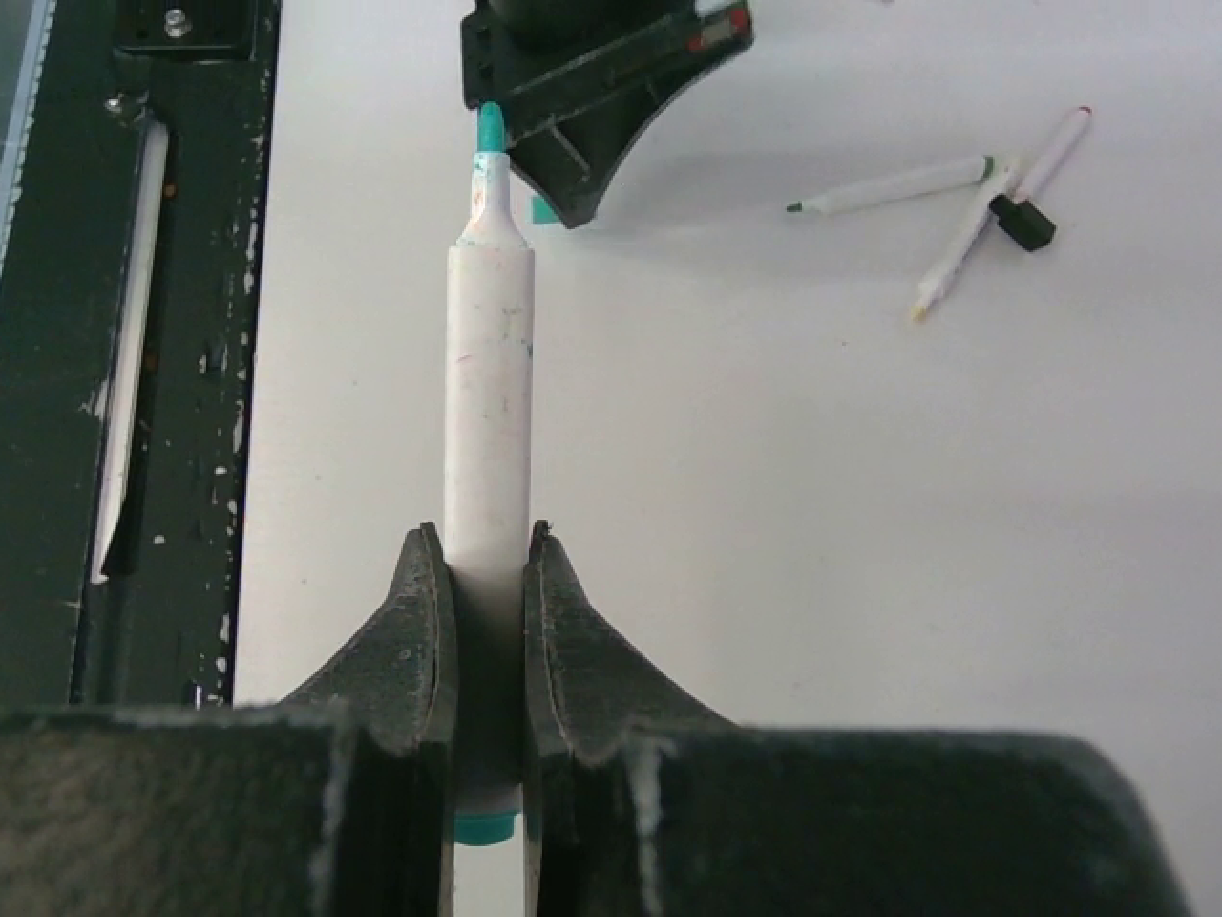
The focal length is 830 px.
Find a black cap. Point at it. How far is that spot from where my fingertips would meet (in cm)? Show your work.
Where the fingertips would meet: pixel (496, 552), depth ≈ 14.9 cm
Black cap: pixel (1024, 220), depth ≈ 39.8 cm
Forward = object depth - fingertip depth = 39.8 - 14.9 = 24.9 cm
Right of the fingertips ≈ 25.5 cm
Down from the fingertips ≈ -13.3 cm
Straight-line distance = √(forward² + right² + down²) = √(24.9² + 25.5² + (-13.3)²) = 38.0 cm
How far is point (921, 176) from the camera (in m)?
0.41
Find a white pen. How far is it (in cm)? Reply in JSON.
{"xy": [940, 277], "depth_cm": 39.4}
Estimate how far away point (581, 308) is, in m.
0.39
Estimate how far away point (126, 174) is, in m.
0.40
